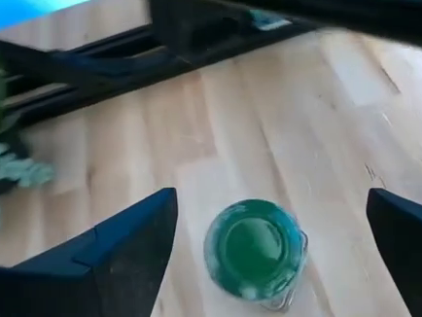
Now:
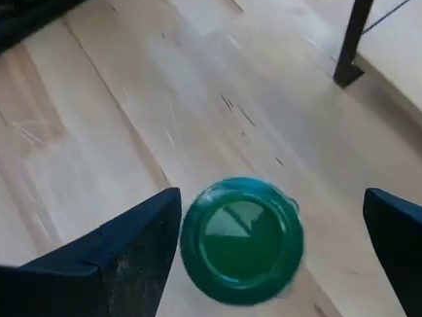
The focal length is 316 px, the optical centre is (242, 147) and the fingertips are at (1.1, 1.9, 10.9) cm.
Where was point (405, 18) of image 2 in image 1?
out of view
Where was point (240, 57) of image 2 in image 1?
[390, 134]
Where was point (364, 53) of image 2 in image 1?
out of view
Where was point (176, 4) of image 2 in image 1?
[337, 71]
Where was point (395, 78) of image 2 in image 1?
out of view
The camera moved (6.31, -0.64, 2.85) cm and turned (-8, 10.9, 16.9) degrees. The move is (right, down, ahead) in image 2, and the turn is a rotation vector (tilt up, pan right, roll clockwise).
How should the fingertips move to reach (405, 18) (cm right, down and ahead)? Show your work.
Same point in image 1: out of view, so can't triangulate
Depth ≈ 19.8 cm
Right of the camera ≈ 10.4 cm
Down from the camera ≈ -8.1 cm
From the fingertips = (right, down, depth) - fingertips = (10.4, -8.1, 19.8) - (1.1, 1.9, 10.9) = (9.3, -10.0, 8.9) cm
Between the fingers? no
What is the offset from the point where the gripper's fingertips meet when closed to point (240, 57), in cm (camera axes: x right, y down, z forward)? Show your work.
Same point in image 1: (390, 134)
Lens distortion: small
With the camera's turn undone = (390, 134) rotated by (8, -10.9, -16.9) degrees = (309, 60)
Disparity in x = 309 - 240 = 69 px
Pixels from centre = 309 - 242 = 67 px
Depth = (focal length · move right - pixels from centre · move ahead) / disparity = (316 · 6.31 - 67 · 2.85) / 69 = (1993.96 - 190.95) / 69 = 1803.01 / 69 = 26.1 cm
Right of the camera = (x - centre x) · depth / focal length = (240 - 242) · 26.1 / 316 = -0.2 cm
Down from the camera = (y - centre y) · depth / focal length = (57 - 147) · 26.1 / 316 = -7.4 cm
From the fingertips = (right, down, depth) - fingertips = (-0.2, -7.4, 26.1) - (1.1, 1.9, 10.9) = (-1.3, -9.3, 15.2) cm
Between the fingers? no
